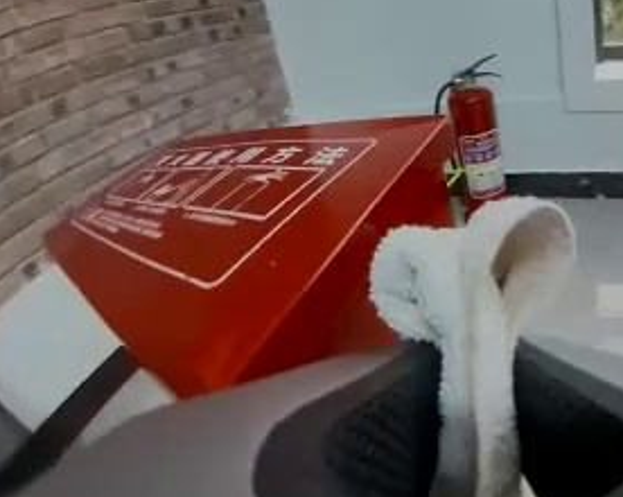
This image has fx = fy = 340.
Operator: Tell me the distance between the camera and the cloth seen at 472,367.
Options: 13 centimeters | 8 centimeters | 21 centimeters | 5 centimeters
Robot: 8 centimeters
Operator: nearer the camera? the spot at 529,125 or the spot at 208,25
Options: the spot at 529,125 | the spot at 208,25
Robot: the spot at 529,125
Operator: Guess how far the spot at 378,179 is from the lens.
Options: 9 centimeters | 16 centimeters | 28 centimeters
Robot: 16 centimeters
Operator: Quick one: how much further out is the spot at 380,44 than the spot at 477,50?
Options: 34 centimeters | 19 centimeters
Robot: 19 centimeters
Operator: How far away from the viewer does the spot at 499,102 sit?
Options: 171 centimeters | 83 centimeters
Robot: 83 centimeters
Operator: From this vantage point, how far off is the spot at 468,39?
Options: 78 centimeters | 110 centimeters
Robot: 78 centimeters
